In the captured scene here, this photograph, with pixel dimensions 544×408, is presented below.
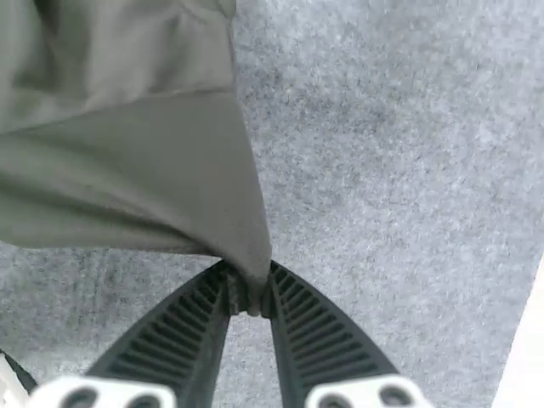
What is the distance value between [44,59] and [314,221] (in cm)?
20.0

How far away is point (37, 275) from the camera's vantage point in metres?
0.248

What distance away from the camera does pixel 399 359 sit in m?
0.357

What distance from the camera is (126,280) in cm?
26.6

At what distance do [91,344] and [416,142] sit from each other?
0.288m

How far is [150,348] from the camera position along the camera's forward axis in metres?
0.087

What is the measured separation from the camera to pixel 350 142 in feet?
0.968

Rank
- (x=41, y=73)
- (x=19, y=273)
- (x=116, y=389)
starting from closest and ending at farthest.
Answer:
(x=116, y=389), (x=41, y=73), (x=19, y=273)

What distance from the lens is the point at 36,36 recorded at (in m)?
0.195

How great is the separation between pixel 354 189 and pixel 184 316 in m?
0.224

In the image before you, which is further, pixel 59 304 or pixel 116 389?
pixel 59 304

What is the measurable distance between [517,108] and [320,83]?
18.7cm

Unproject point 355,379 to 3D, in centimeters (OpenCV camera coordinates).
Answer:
(1.6, 3.7, 8.2)

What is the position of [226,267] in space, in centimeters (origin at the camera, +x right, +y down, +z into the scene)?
(-1.9, 2.2, 13.2)

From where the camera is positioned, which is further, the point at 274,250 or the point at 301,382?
the point at 274,250

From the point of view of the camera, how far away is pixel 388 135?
304 mm

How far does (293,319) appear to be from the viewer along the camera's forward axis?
10.4 centimetres

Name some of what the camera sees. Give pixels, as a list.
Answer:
- green shirt (127, 170)
